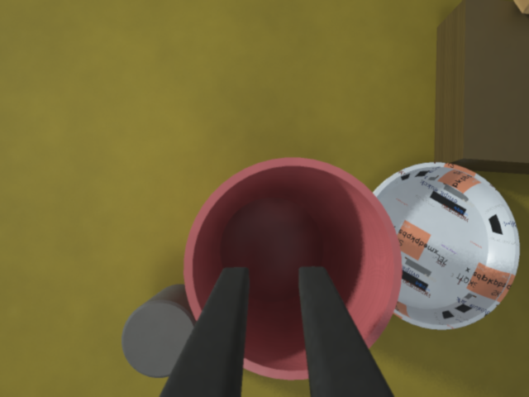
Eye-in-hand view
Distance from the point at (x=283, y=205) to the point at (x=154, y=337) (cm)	11.4
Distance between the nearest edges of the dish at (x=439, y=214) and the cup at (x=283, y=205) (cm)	1.6
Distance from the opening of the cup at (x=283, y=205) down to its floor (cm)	11.5
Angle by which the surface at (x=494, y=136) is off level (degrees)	0
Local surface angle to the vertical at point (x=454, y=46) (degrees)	0
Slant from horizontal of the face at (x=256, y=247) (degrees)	0
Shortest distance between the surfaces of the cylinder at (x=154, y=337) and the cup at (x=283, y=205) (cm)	1.6
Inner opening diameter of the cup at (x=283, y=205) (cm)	7.5
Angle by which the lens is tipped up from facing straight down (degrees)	6
